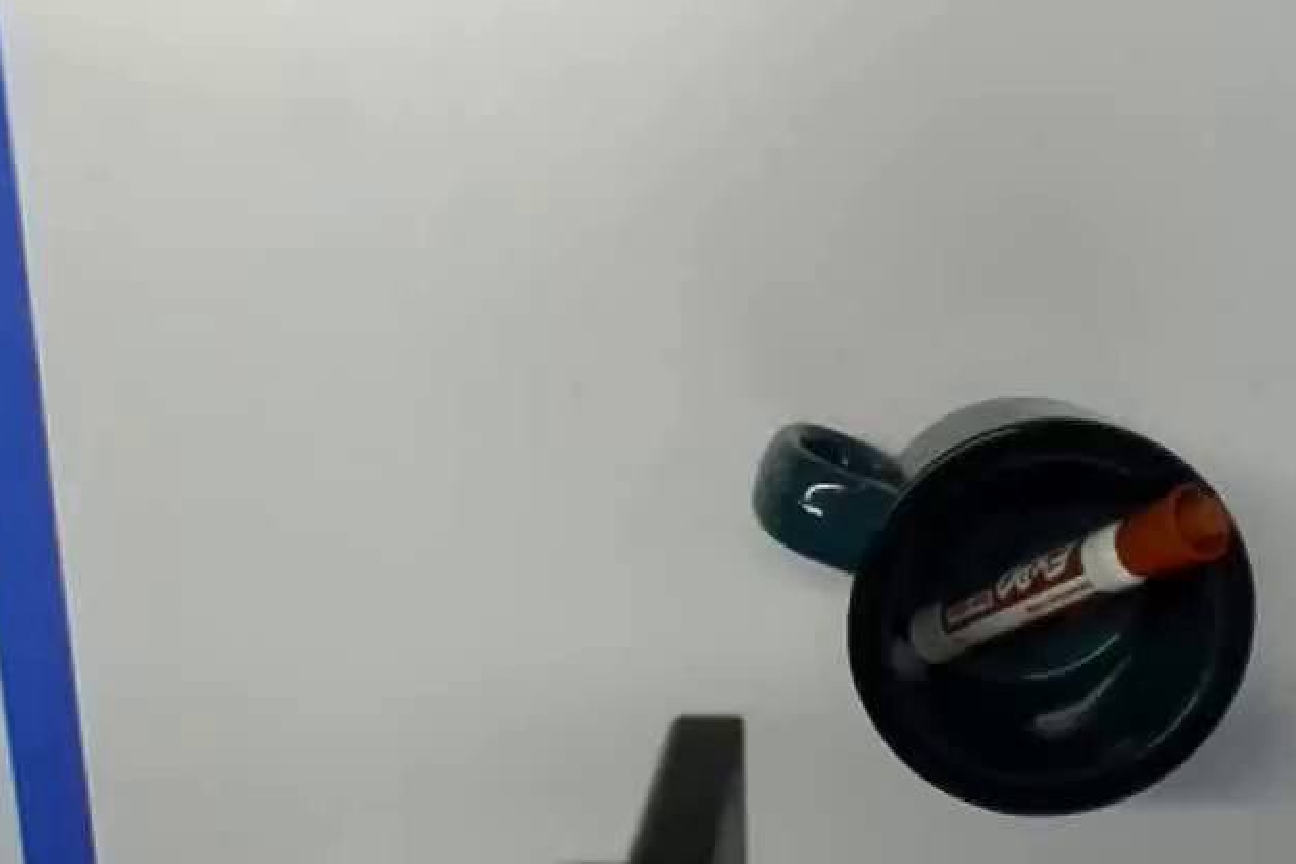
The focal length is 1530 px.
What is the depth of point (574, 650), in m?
0.483
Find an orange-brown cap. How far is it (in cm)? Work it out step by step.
Pixel: (1176, 531)
Edge pixels: (1116, 544), (1227, 516)
Apparent span = sqrt((1227 - 1116)**2 + (544 - 516)**2) = 114 px
Real span ~ 2.7 cm
Depth = focal length * real span / apparent span = 1530 * 2.7 / 114 = 36.2 cm
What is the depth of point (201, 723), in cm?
49.1
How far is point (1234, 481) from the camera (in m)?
0.469
